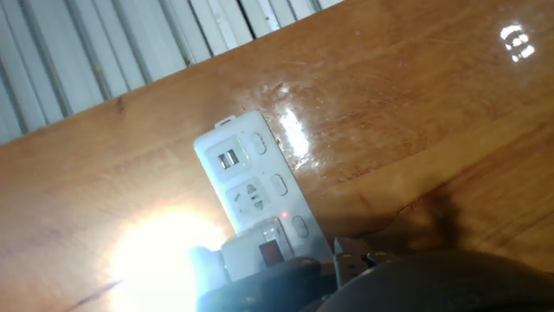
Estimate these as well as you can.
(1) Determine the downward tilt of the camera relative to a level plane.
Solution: approximately 85°
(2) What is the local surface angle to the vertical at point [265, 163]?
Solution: approximately 88°
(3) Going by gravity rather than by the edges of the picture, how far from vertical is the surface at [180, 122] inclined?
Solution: approximately 90°
